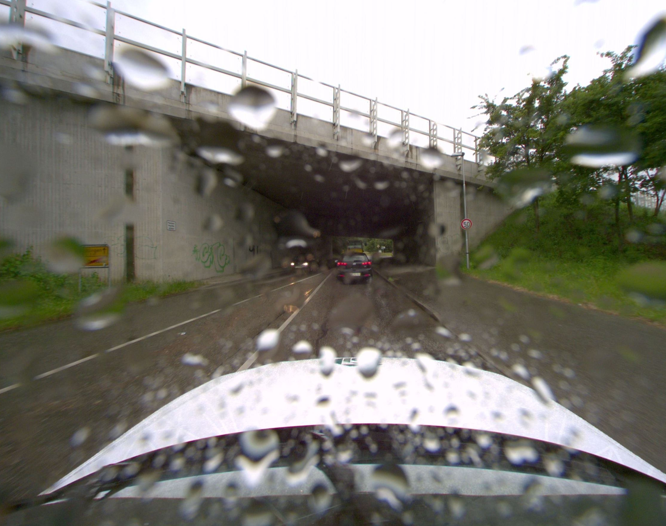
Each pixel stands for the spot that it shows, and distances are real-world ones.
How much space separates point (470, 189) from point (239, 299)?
20.1 meters

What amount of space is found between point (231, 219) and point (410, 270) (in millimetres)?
12290

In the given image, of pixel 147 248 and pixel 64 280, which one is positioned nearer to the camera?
pixel 64 280

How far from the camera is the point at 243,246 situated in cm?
2143

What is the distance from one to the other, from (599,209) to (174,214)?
2737cm

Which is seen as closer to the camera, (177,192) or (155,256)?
(155,256)

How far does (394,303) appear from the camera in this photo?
314 inches

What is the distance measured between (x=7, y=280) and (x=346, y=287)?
34.6ft

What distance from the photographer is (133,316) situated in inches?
386

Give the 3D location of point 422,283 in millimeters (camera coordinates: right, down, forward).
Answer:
(3639, 809, 11479)

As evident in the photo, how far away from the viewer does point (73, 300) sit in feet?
29.6

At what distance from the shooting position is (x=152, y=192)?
13.3 meters

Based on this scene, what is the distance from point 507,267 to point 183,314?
42.1 feet

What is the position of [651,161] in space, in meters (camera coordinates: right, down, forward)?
(12.38, -3.88, 10.12)

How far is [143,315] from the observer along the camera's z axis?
1004cm

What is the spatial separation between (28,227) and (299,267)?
13861mm

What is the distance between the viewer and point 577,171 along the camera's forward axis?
50.8ft

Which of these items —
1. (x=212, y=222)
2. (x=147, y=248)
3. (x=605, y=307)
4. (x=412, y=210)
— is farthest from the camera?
(x=412, y=210)

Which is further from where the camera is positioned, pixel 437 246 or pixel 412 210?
pixel 412 210

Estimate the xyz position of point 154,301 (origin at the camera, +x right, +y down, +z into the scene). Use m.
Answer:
(-5.83, 1.24, 10.04)

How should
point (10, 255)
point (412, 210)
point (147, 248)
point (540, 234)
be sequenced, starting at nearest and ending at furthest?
point (10, 255) < point (147, 248) < point (540, 234) < point (412, 210)

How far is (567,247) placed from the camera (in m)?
16.1

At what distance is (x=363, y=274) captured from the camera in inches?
502
